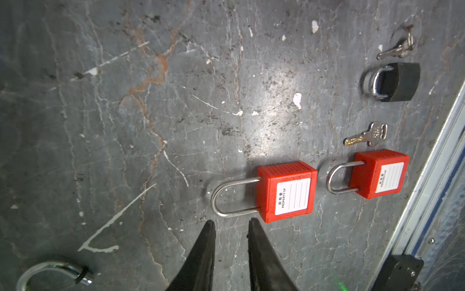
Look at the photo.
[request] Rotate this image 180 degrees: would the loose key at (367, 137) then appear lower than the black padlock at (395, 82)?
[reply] no
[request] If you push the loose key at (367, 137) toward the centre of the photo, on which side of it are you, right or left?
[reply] right
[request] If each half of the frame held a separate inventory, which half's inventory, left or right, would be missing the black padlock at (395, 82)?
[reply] left
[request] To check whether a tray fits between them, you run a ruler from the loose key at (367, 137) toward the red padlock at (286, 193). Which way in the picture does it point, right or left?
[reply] left
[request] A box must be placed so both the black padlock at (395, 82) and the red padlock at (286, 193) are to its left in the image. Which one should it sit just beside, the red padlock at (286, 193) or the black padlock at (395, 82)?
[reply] the black padlock
